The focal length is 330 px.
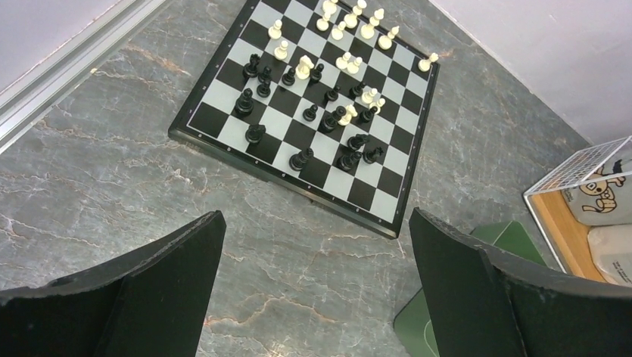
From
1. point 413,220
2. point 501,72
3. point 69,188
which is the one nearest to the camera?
point 413,220

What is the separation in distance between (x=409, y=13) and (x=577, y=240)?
1.488ft

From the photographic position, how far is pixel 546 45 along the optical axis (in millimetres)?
527

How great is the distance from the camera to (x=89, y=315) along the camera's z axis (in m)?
0.062

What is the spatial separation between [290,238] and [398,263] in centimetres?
14.1

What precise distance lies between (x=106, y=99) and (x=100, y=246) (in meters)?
0.146

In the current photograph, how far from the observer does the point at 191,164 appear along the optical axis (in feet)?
1.124

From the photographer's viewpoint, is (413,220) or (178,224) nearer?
(413,220)

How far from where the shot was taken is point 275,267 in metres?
0.347

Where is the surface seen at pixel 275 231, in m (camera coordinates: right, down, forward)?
(-0.043, 0.058, 0.356)

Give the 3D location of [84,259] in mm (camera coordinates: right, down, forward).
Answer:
(-205, 72, 289)

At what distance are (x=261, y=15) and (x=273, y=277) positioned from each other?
311 millimetres

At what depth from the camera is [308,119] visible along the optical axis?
15.06 inches

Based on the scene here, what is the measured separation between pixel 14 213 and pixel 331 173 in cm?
29.5

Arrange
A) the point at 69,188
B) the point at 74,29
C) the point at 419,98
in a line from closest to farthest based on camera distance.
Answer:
the point at 69,188 → the point at 74,29 → the point at 419,98

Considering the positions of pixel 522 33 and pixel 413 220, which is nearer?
pixel 413 220

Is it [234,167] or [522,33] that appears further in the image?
[522,33]

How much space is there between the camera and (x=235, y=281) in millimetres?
329

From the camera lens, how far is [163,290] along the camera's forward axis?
3.61 inches

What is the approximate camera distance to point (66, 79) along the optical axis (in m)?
0.324

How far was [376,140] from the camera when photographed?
1.360 ft

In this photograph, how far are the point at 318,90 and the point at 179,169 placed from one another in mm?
186

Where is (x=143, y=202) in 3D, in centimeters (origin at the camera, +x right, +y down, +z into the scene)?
(-16.7, 2.3, 31.8)
